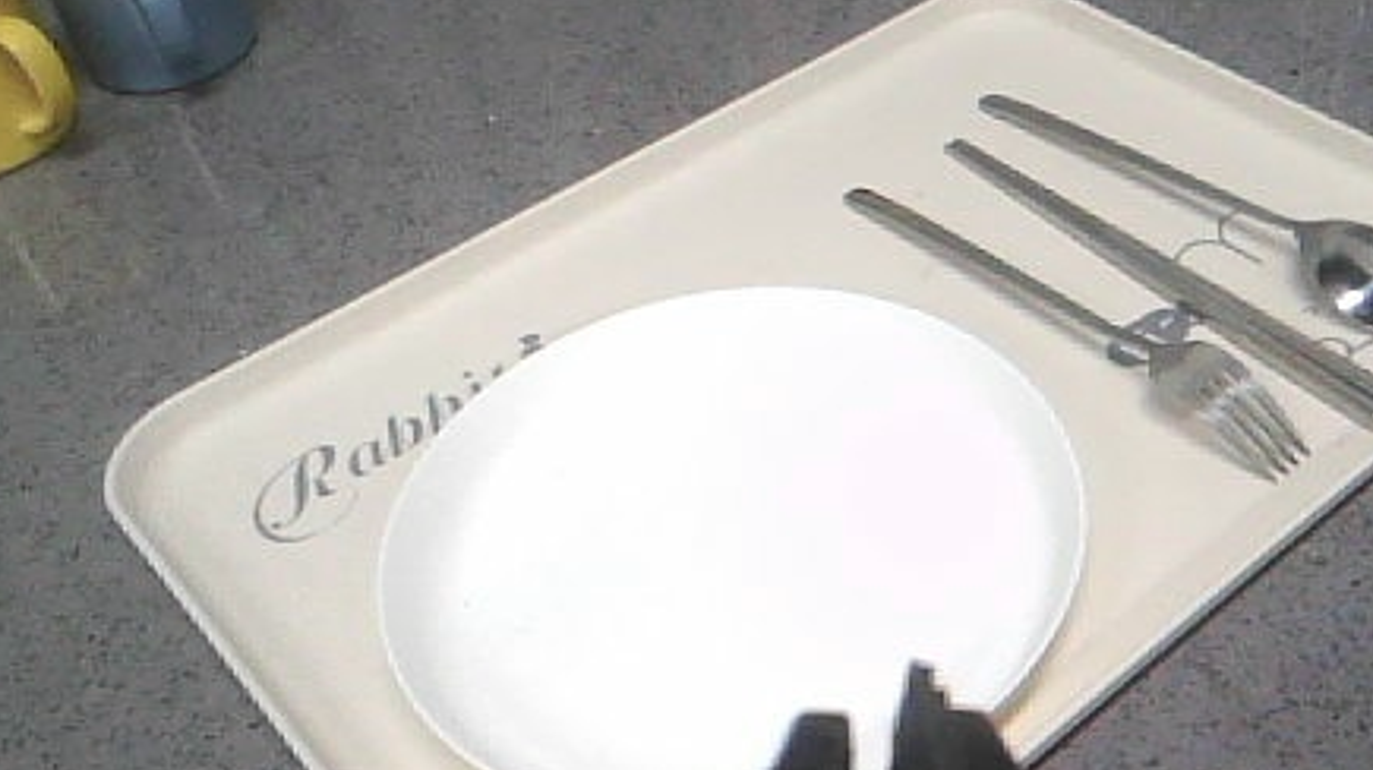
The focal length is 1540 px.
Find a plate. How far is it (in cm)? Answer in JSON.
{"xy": [727, 506], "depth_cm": 42.6}
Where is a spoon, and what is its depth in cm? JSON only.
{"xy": [1358, 269], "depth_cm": 47.7}
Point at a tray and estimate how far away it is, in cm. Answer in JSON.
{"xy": [250, 487], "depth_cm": 45.0}
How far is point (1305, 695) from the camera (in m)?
0.378
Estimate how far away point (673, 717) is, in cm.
37.8
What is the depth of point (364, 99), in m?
0.599
